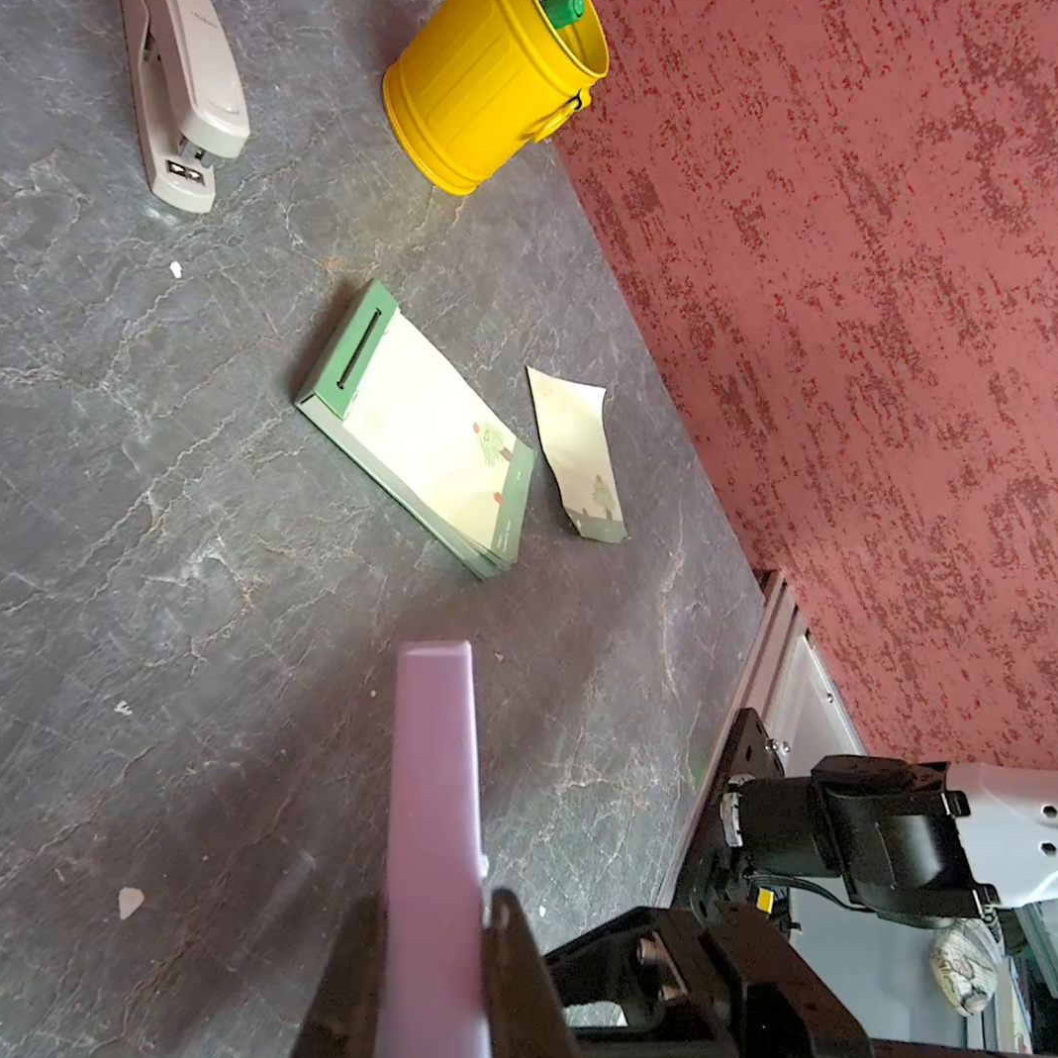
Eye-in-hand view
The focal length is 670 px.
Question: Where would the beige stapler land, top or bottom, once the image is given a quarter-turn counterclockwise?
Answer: bottom

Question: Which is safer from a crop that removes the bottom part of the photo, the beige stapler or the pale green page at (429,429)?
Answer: the beige stapler

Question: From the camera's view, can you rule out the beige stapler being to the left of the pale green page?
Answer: no

